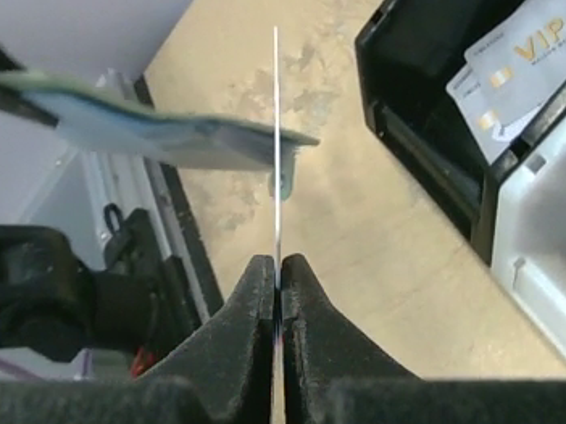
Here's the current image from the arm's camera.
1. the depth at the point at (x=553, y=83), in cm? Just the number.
31.0
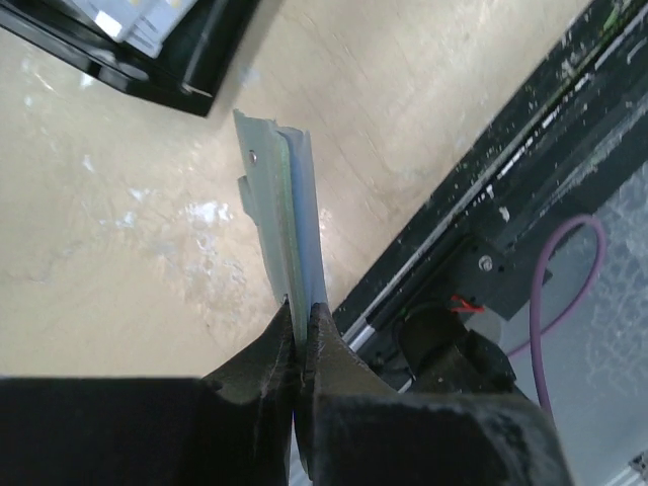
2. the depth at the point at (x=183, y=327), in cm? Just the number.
36.1
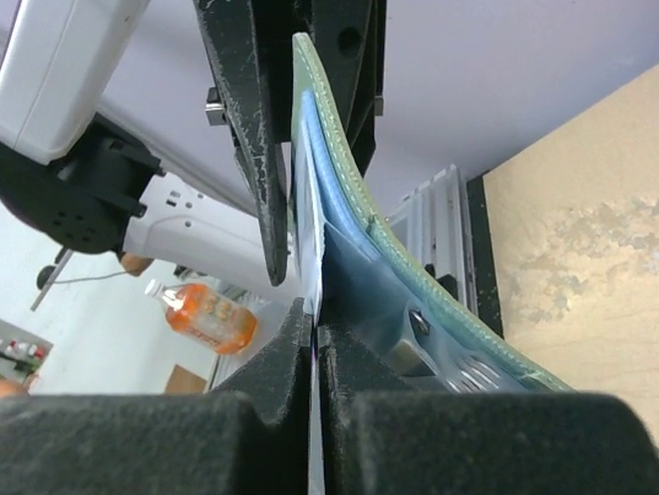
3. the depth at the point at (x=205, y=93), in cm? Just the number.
64.9
